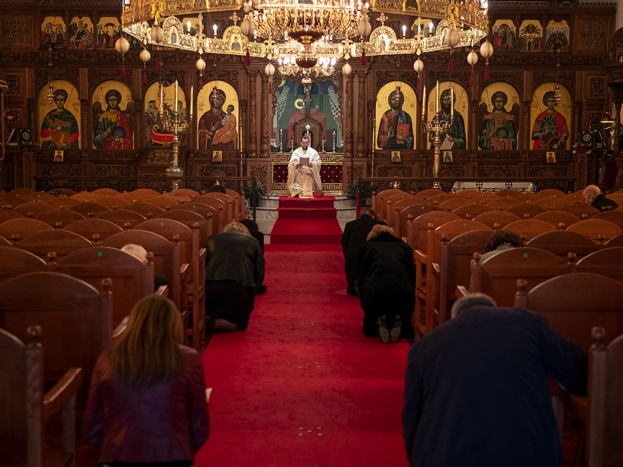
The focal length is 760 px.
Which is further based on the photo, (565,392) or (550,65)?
(550,65)

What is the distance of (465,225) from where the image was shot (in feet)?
23.1

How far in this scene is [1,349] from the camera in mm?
3054

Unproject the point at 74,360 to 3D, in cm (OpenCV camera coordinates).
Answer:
(-125, 67, 403)

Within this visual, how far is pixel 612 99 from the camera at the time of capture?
18282 mm

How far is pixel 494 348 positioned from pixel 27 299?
238cm

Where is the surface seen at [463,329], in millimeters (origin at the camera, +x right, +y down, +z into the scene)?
(591, 374, 2986)

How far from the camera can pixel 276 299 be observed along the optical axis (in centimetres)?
953

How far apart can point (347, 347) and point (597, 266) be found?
270cm

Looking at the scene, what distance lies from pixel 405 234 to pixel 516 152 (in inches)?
488

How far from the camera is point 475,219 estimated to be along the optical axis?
26.0 feet

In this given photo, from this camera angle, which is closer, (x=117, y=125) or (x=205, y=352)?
(x=205, y=352)

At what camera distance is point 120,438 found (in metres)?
3.12

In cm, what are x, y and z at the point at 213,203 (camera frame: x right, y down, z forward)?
(-137, -42, 1070)

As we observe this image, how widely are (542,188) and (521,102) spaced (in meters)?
3.01

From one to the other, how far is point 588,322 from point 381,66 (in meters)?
17.6

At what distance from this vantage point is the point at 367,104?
2107 centimetres

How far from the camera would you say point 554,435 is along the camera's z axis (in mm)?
3012

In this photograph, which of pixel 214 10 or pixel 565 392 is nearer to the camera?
pixel 565 392

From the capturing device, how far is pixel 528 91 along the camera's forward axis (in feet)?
68.4

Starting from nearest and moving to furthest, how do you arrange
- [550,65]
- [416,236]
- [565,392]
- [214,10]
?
[565,392] → [416,236] → [214,10] → [550,65]

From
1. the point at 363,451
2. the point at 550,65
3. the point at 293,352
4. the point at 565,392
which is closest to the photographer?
the point at 565,392

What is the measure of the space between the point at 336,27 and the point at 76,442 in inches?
308
